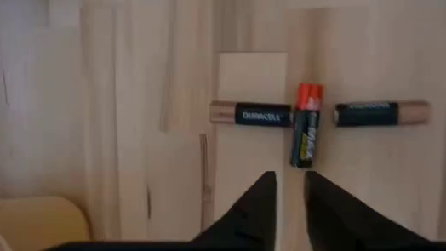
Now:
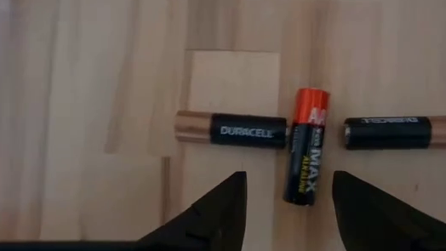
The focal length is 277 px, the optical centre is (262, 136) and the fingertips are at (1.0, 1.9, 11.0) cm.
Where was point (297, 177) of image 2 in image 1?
[299, 149]
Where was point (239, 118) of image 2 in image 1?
[256, 106]
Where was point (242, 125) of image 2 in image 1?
[258, 111]
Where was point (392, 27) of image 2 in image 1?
[376, 28]
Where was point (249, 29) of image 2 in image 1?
[262, 33]
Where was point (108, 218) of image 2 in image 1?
[165, 179]
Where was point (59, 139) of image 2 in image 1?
[126, 123]
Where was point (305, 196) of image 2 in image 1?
[305, 162]
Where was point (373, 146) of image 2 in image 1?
[356, 125]
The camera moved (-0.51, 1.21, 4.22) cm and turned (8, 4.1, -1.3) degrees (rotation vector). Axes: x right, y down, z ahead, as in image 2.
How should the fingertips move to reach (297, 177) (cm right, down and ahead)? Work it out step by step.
Same point in image 1: (299, 149)
Lens distortion: small
Without the rotation = (299, 149) rotated by (-8, -4.1, 1.3) degrees = (279, 189)
Shift in x = 279 - 297 = -18 px
Pixels from centre = 279 - 262 = 17 px
Depth = (focal length * move right - pixels from centre * move ahead) / shift = (277 * (-0.51) - 17 * 4.22) / (-18) = (-141.27 - 71.74) / (-18) = -213.01 / (-18) = 11.8 cm
Right of the camera = (x - centre x) * depth / focal length = (297 - 262) * 11.8 / 277 = 1.5 cm
Down from the camera = (y - centre y) * depth / focal length = (177 - 136) * 11.8 / 277 = 1.7 cm
From the fingertips = (right, down, depth) - fingertips = (1.5, 1.7, 11.8) - (1.0, 1.9, 11.0) = (0.5, -0.2, 0.8) cm
If I closed now, would that point be between the fingertips? maybe
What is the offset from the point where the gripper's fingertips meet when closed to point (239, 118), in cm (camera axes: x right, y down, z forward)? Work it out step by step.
Same point in image 1: (256, 106)
Lens distortion: small
Without the rotation = (256, 106) rotated by (-8, -4.1, 1.3) degrees = (236, 144)
Shift in y = 144 - 118 = 26 px
Pixels from centre = 144 - 136 = 8 px
Depth = (focal length * move down - pixels from centre * move ahead) / shift = (277 * 1.21 - 8 * 4.22) / 26 = (335.17 - 33.76) / 26 = 301.41 / 26 = 11.6 cm
Right of the camera = (x - centre x) * depth / focal length = (239 - 262) * 11.6 / 277 = -1.0 cm
Down from the camera = (y - centre y) * depth / focal length = (118 - 136) * 11.6 / 277 = -0.8 cm
From the fingertips = (right, down, depth) - fingertips = (-1.0, -0.8, 11.6) - (1.0, 1.9, 11.0) = (-2.0, -2.7, 0.6) cm
If I closed now, would that point be between the fingertips? no
